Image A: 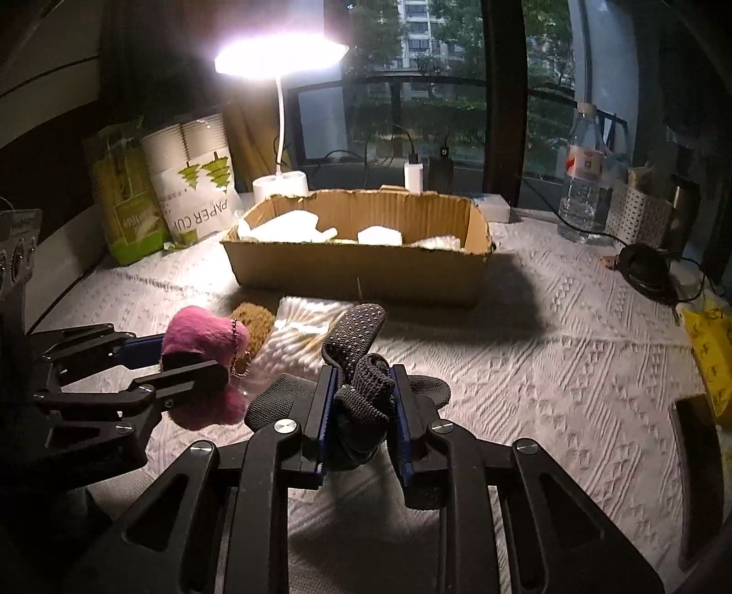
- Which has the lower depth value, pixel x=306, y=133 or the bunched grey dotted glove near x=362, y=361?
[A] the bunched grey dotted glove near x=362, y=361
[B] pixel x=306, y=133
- A
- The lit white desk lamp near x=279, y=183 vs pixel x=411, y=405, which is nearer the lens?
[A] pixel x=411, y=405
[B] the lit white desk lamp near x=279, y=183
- A
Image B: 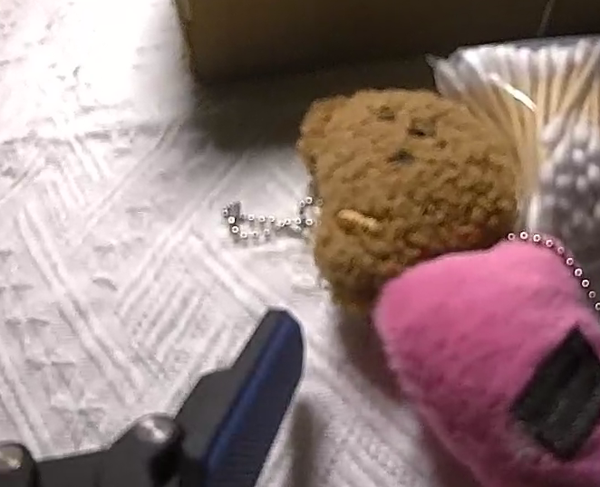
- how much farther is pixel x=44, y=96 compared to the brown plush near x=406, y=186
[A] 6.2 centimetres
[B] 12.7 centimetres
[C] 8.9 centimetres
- C
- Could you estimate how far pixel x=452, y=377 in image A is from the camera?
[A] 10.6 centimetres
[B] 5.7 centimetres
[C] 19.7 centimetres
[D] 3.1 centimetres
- C
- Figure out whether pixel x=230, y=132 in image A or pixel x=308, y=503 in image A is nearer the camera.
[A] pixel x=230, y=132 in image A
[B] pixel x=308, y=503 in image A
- B
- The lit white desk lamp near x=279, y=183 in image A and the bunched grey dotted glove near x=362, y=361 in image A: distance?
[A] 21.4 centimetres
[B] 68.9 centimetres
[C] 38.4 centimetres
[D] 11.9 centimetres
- C
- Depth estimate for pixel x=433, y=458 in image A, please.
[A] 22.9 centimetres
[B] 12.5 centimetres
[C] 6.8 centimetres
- C
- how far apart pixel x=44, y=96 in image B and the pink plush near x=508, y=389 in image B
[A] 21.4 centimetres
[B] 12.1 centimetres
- A
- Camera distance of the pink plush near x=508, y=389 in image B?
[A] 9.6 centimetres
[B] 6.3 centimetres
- A
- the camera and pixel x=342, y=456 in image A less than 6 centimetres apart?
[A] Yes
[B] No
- B
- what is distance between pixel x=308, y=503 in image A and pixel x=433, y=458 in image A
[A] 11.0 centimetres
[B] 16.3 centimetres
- A
